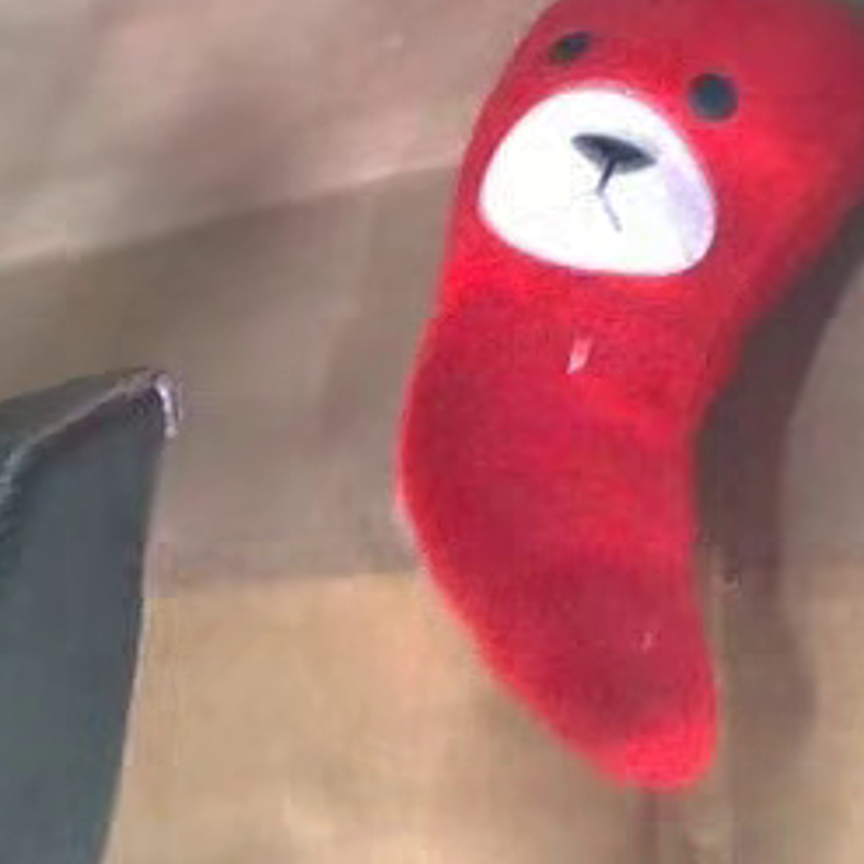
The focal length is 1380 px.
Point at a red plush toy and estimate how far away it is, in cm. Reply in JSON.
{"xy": [680, 131], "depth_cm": 16.3}
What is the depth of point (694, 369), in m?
0.163
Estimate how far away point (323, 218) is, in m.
0.233
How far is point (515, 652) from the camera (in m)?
0.142
